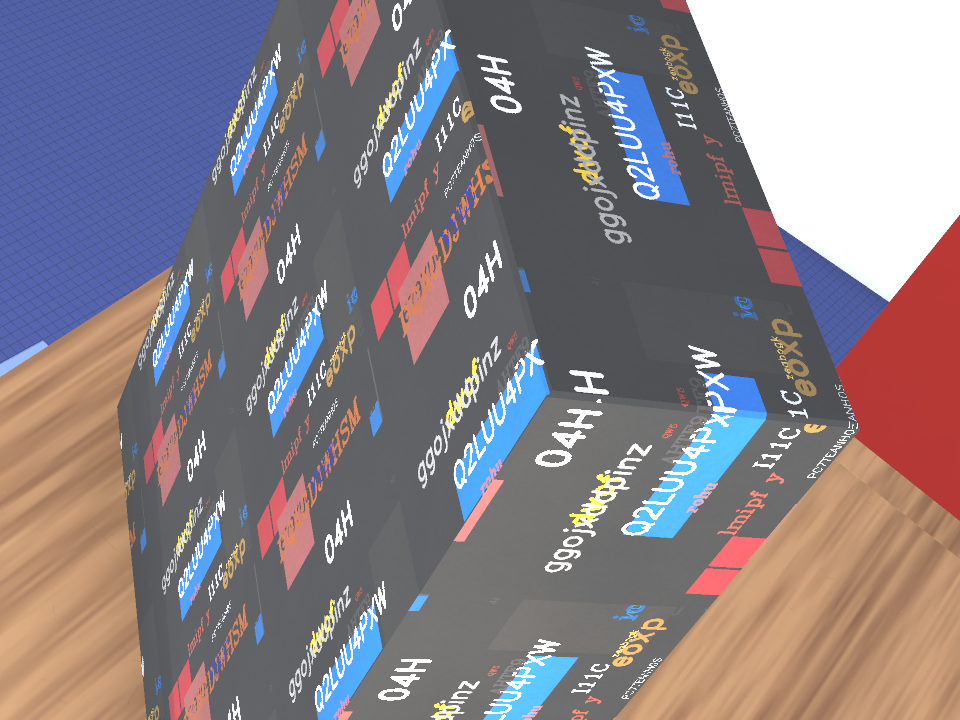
Point (515, 511) has a depth from the camera of 30.7 centimeters.
The distance between the lens and point (617, 5) is 36.4 centimeters.
distance from point (617, 5) to point (100, 596) is roughly 22.7 centimeters
From the camera, point (898, 595) is more distant than point (100, 596) by 12.1 centimeters.
Along the camera's viewing axis, point (736, 475) is 31.2 centimeters out.
